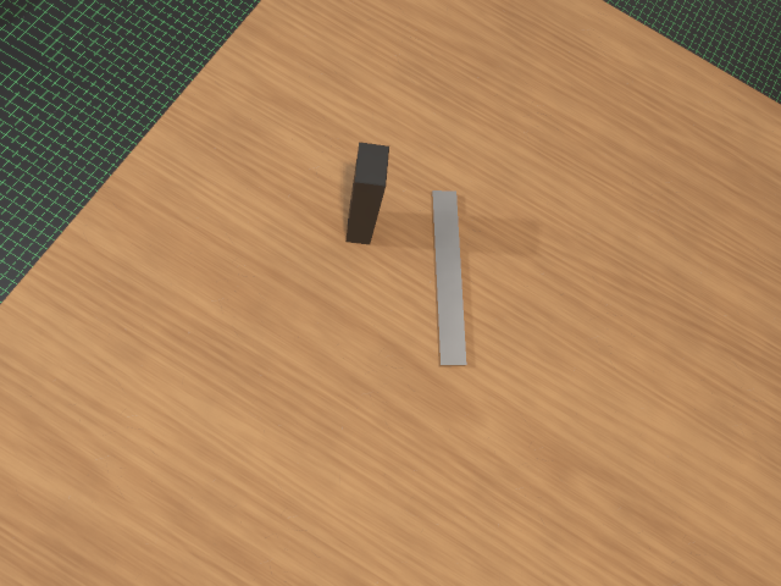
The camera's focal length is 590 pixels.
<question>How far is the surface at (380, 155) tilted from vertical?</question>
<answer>90°.</answer>
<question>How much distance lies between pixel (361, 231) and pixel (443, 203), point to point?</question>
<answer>9.4 centimeters.</answer>
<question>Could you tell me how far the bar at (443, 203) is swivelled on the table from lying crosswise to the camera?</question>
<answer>89°.</answer>
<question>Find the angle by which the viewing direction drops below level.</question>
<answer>73°.</answer>
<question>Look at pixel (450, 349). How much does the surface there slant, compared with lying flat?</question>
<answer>0°.</answer>
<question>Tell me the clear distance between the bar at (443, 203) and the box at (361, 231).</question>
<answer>5.7 centimeters.</answer>
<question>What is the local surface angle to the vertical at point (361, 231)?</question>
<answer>0°.</answer>
